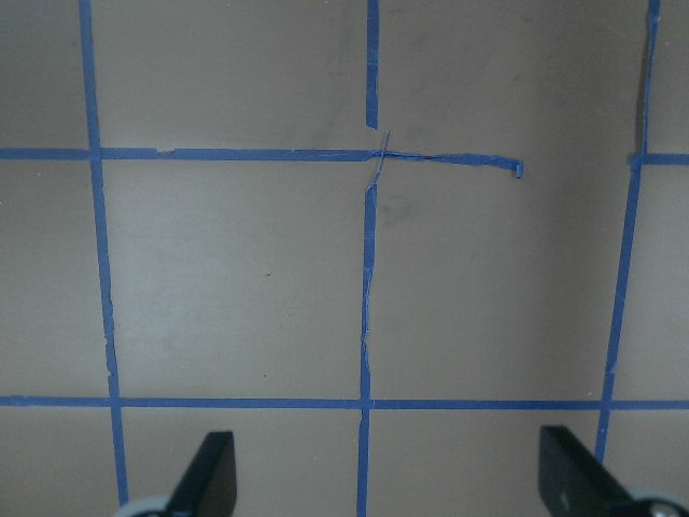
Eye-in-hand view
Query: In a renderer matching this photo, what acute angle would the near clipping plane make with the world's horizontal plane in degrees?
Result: Roughly 12 deg.
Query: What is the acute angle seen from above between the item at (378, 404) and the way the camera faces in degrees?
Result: Roughly 89 deg.
